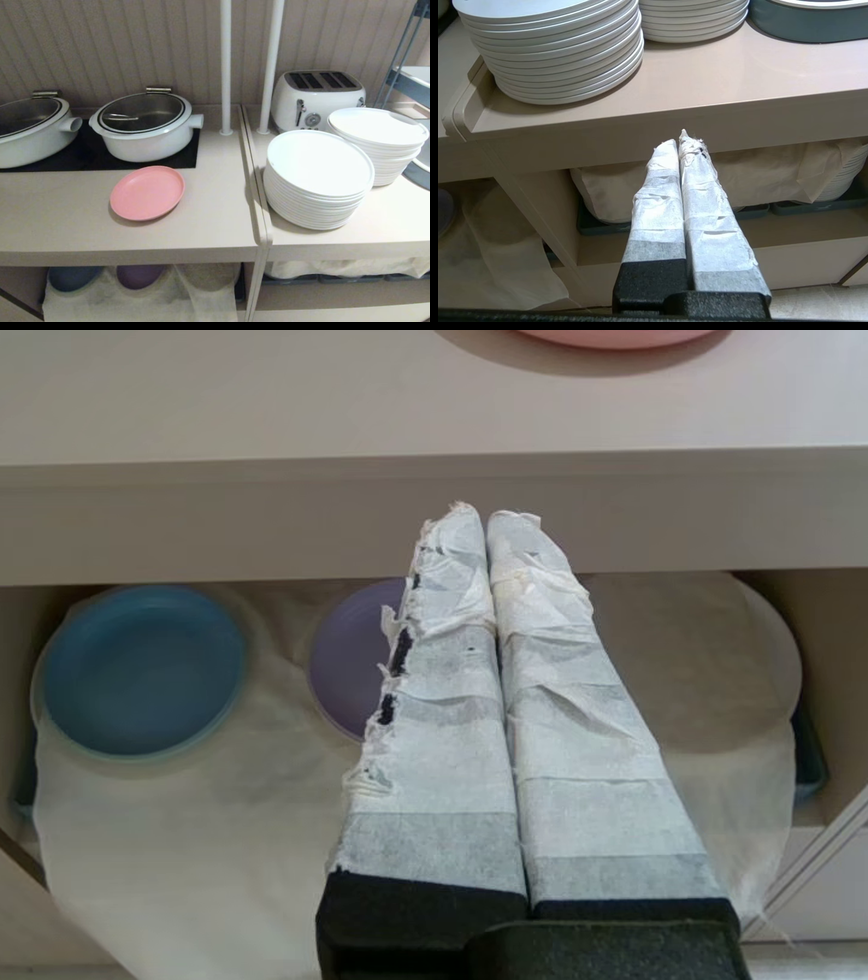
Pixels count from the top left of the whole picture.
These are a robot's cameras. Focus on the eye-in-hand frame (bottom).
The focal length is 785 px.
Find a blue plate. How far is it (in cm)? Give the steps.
Position in the image: (143, 667)
Endpoints: (40, 671), (246, 671)
Size in pixels = 246 - 40 = 206 px
Real size ~ 19.4 cm
Depth = focal length * real size / size in pixels = 785 * 19.4 / 206 = 73.9 cm
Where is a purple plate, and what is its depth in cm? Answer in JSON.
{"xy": [352, 652], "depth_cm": 77.5}
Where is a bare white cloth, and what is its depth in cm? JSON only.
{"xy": [190, 854], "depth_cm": 71.3}
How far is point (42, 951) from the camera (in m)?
0.91
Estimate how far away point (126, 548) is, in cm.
41.4
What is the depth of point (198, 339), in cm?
43.4
